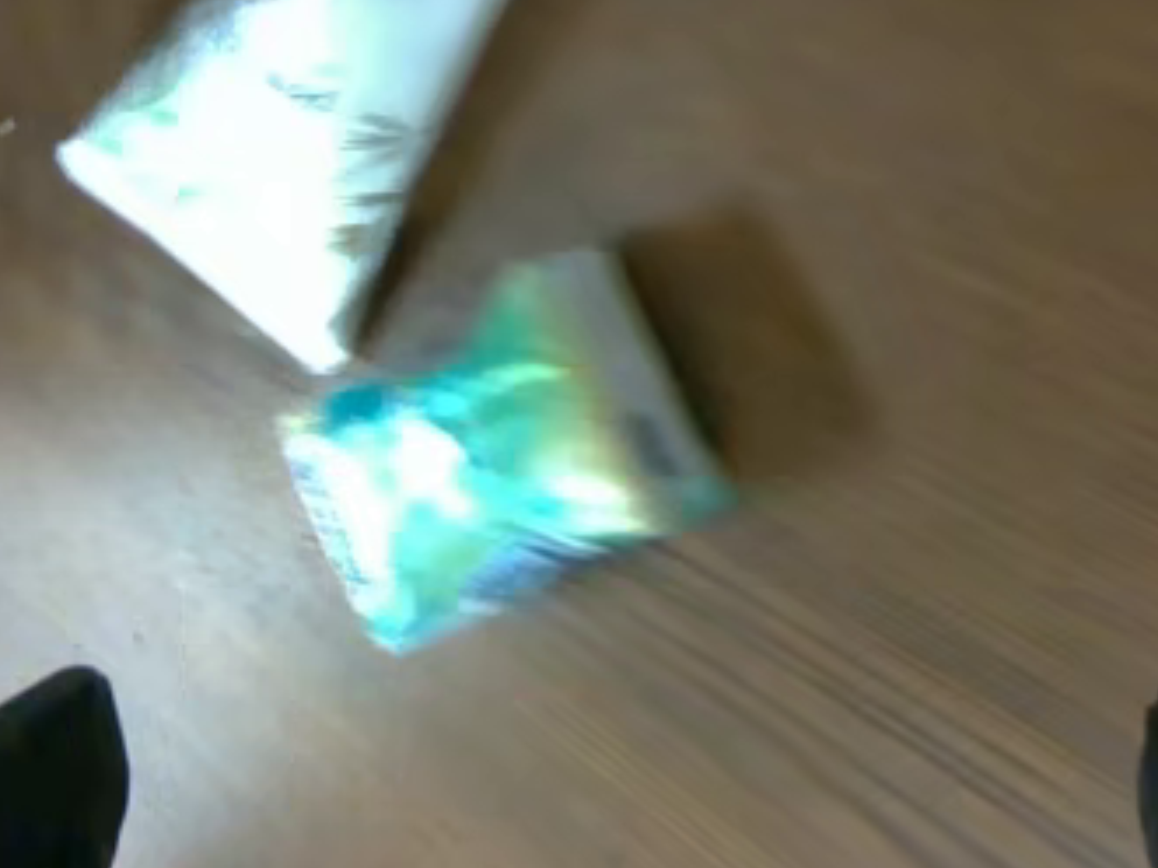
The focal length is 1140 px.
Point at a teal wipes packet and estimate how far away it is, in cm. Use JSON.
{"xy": [498, 467], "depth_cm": 19.1}
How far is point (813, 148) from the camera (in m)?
0.193
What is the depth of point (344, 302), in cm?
24.0
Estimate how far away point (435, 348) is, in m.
0.242
